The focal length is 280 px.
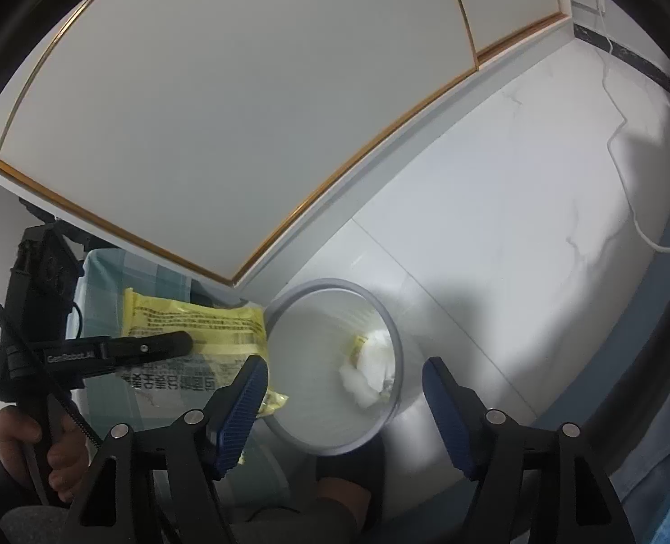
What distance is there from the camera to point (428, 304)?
19.10 inches

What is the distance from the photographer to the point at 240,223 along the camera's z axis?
49.0cm

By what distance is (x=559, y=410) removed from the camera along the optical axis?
0.803 feet

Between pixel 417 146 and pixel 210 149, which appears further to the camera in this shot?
pixel 417 146

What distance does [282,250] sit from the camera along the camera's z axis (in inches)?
23.10

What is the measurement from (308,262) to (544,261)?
510 mm

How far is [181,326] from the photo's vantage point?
197 millimetres

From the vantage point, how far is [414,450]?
1.301 feet

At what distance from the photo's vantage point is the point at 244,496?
9.56 inches

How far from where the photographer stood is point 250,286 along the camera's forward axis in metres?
0.606

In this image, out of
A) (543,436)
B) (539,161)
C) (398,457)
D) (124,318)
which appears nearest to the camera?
(543,436)

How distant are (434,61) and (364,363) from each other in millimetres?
626

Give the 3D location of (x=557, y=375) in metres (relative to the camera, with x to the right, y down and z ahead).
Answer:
(0.365, 0.165, 0.323)

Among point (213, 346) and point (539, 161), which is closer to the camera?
point (213, 346)

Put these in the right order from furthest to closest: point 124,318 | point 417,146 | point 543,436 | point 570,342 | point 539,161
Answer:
point 417,146 → point 539,161 → point 570,342 → point 124,318 → point 543,436

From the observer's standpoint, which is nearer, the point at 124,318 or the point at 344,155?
the point at 124,318

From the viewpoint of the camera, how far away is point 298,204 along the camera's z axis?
1.761ft

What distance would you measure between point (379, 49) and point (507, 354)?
56.9 centimetres

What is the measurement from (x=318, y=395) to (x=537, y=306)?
0.403 meters

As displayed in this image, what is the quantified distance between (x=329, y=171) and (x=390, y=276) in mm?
241

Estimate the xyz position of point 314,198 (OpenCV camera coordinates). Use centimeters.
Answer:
(-4.2, -14.7, 54.1)

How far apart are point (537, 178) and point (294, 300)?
0.539 m

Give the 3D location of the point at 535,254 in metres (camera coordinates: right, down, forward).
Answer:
(0.364, -0.037, 0.409)
